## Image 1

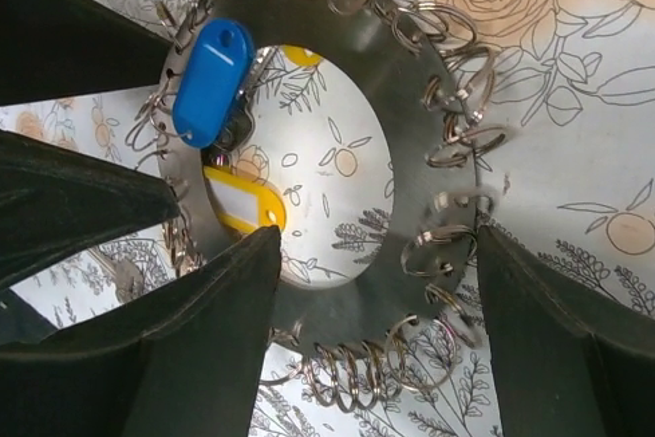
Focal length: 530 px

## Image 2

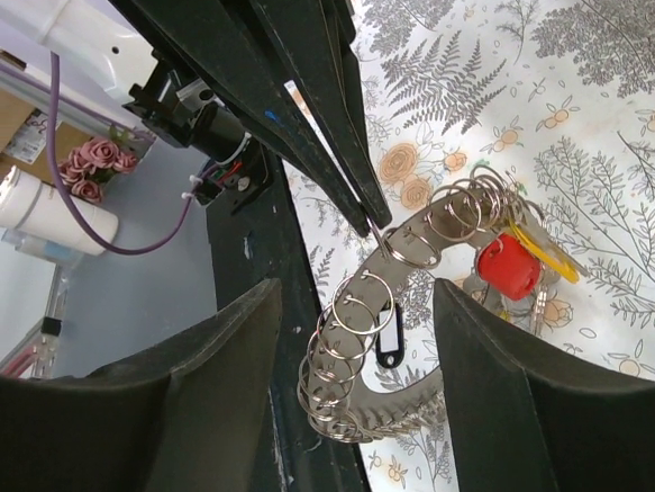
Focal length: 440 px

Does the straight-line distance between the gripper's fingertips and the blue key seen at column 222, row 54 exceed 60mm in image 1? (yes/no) yes
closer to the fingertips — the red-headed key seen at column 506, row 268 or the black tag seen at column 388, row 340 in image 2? the red-headed key
